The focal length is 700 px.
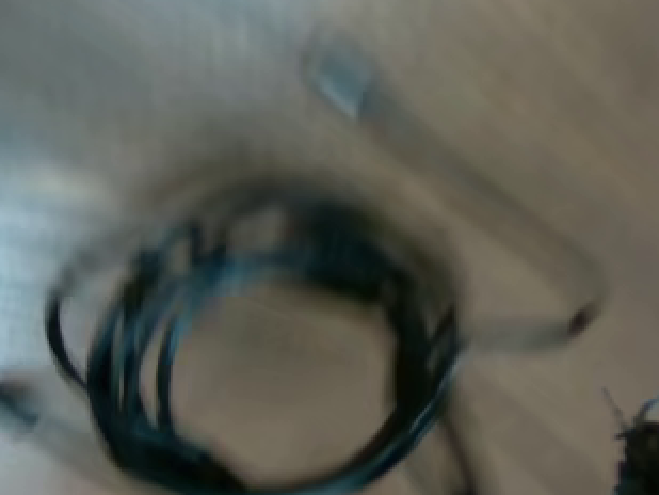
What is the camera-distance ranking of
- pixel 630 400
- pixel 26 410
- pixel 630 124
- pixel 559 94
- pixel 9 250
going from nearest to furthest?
pixel 9 250, pixel 26 410, pixel 559 94, pixel 630 124, pixel 630 400

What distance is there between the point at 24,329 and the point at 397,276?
0.173 meters

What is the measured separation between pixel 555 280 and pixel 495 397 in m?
0.081

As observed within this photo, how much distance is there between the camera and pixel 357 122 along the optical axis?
0.971ft

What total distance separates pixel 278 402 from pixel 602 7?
0.245 m

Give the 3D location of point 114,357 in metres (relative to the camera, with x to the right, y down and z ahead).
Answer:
(-0.095, 0.048, 0.305)

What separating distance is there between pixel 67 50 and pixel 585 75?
23.4 cm

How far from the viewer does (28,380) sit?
0.972 feet

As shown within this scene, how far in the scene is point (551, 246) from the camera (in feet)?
1.238

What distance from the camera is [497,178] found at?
340 mm

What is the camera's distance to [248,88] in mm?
270

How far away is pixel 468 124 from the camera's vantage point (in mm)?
319

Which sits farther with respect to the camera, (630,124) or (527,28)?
(630,124)

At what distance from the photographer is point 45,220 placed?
264 millimetres

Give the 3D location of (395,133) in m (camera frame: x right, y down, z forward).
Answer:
(0.029, -0.051, 0.305)

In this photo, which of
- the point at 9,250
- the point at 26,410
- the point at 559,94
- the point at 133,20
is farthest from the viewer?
the point at 559,94

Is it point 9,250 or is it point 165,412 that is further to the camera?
point 165,412

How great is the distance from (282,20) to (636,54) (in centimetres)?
18.2

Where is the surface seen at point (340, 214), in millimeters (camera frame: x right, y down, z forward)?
(4, -15, 316)

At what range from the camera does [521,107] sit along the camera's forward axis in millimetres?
325

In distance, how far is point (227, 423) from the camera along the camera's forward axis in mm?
351

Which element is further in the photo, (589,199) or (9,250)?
(589,199)

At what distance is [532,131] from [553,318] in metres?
0.124
